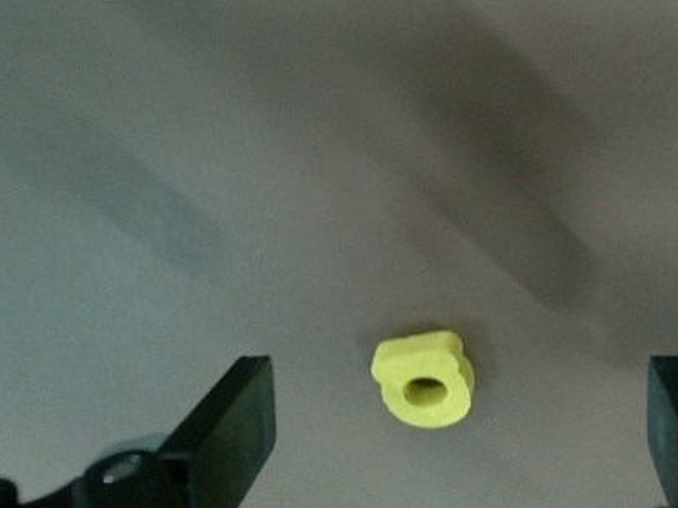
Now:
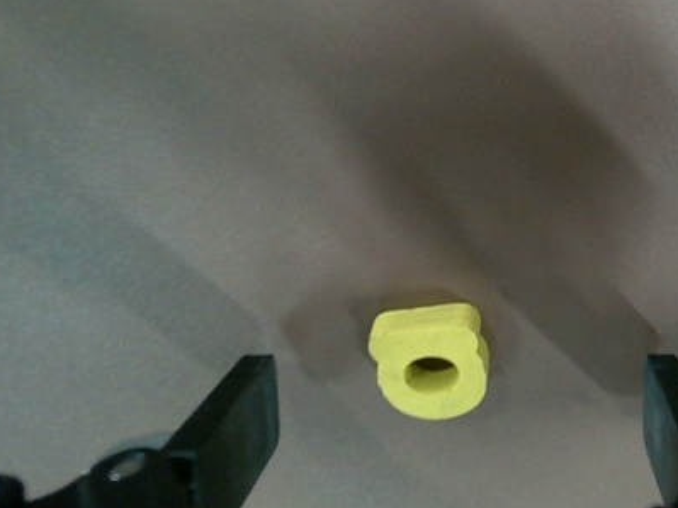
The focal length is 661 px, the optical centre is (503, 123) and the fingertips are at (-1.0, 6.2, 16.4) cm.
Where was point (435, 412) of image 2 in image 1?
[431, 421]
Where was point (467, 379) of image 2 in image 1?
[454, 395]
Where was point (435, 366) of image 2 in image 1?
[429, 383]
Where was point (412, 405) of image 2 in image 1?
[411, 416]
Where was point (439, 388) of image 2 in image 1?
[433, 402]
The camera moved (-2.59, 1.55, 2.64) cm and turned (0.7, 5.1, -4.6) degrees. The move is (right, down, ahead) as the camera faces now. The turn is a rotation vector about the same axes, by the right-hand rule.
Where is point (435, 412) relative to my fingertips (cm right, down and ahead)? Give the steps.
Match in image 1: (431, 421)
Lens distortion: small
With the camera's turn undone = (431, 421) rotated by (-0.7, -5.1, 4.6) degrees = (346, 426)
Disparity in x = 346 - 435 = -89 px
Pixels from centre = 346 - 503 = -157 px
Depth = (focal length * move right - pixels from centre * move ahead) / disparity = (661 * (-2.59) - (-157) * 2.64) / (-89) = (-1711.99 - (-414.48)) / (-89) = -1297.51 / (-89) = 14.6 cm
Right of the camera = (x - centre x) * depth / focal length = (435 - 503) * 14.6 / 661 = -1.5 cm
Down from the camera = (y - centre y) * depth / focal length = (412 - 123) * 14.6 / 661 = 6.4 cm
From the fingertips = (right, down, depth) - fingertips = (-1.5, 6.4, 14.6) - (-1.0, 6.2, 16.4) = (-0.5, 0.2, -1.8) cm
Would closing now pinch that exact spot? yes
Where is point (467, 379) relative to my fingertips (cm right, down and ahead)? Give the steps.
Match in image 1: (454, 395)
Lens distortion: small
With the camera's turn undone = (454, 395) rotated by (-0.7, -5.1, 4.6) degrees = (371, 401)
Disparity in x = 371 - 467 = -96 px
Pixels from centre = 371 - 503 = -132 px
Depth = (focal length * move right - pixels from centre * move ahead) / disparity = (661 * (-2.59) - (-132) * 2.64) / (-96) = (-1711.99 - (-348.48)) / (-96) = -1363.51 / (-96) = 14.2 cm
Right of the camera = (x - centre x) * depth / focal length = (467 - 503) * 14.2 / 661 = -0.8 cm
Down from the camera = (y - centre y) * depth / focal length = (379 - 123) * 14.2 / 661 = 5.5 cm
From the fingertips = (right, down, depth) - fingertips = (-0.8, 5.5, 14.2) - (-1.0, 6.2, 16.4) = (0.2, -0.7, -2.2) cm
Would closing now pinch that exact spot? yes
